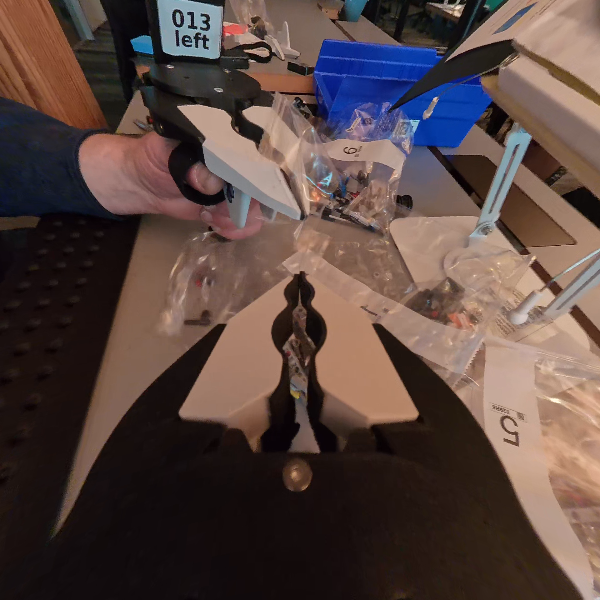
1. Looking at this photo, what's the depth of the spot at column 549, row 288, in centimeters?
Approximately 31.9 centimeters.
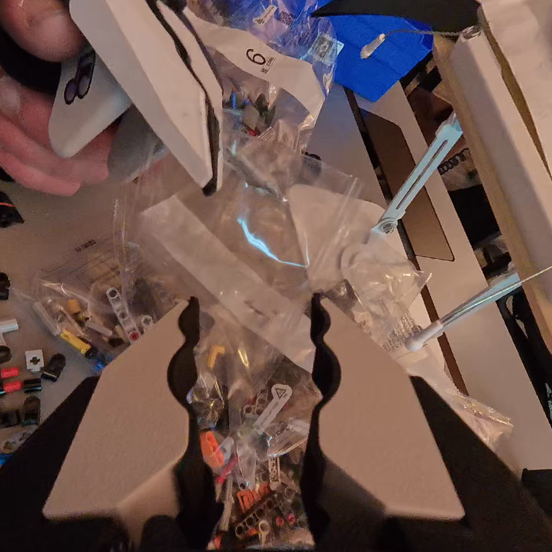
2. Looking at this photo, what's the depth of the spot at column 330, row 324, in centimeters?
Approximately 11.4 centimeters.
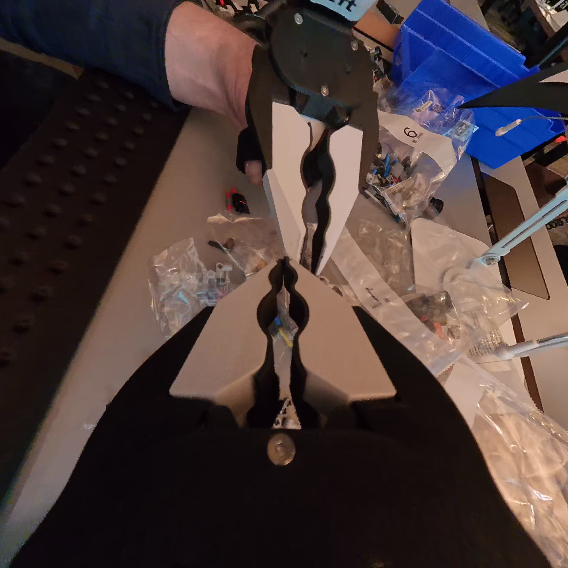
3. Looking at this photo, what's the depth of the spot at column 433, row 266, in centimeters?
Approximately 33.1 centimeters.
